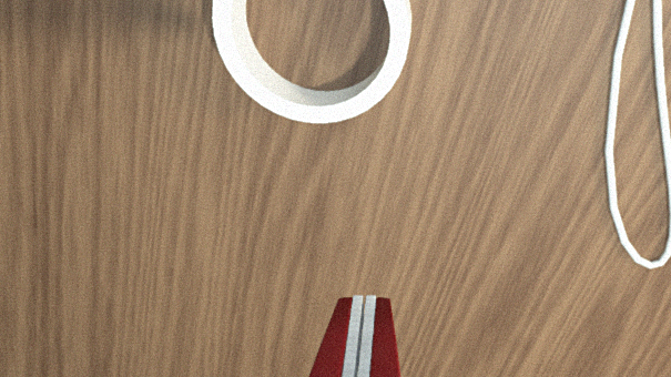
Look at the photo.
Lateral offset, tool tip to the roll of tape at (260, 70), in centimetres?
Roughly 6.5 centimetres left.
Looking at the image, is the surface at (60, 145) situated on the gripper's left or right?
Left, that's it.
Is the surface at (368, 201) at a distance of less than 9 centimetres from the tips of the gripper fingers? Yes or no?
no
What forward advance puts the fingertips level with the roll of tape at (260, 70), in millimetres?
Roughly 186 millimetres.
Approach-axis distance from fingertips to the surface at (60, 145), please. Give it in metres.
Something like 0.207 metres.
